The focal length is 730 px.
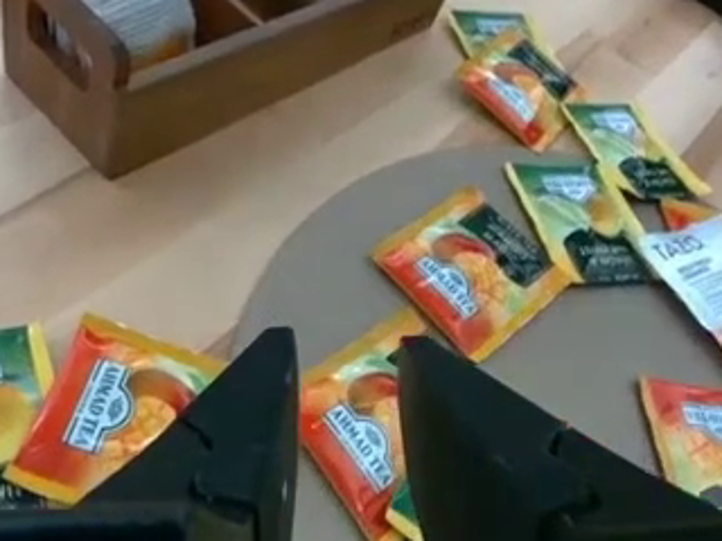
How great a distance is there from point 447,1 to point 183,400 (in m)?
0.332

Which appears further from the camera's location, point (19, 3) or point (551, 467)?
point (19, 3)

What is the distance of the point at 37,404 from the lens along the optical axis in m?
0.224

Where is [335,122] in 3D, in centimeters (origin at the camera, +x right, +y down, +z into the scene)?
(-1.4, -7.4, 36.5)

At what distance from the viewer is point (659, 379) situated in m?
0.330

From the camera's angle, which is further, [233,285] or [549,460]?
[233,285]

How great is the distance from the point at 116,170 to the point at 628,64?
0.358 metres

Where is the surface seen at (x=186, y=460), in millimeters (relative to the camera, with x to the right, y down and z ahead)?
(-16, 18, 68)

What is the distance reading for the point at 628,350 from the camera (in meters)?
0.338

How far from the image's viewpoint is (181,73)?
0.936 feet

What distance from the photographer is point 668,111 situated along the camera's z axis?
1.560 ft

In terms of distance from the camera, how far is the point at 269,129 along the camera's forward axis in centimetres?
34.6

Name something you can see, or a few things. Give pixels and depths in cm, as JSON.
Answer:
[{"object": "wooden divided box", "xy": [238, 19], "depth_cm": 32.9}]

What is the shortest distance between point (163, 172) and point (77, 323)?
0.274 feet

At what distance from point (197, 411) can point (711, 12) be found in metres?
0.628

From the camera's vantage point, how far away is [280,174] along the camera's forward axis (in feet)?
1.087

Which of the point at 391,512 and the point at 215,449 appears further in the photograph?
the point at 391,512

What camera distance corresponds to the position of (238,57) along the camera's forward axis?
0.307m
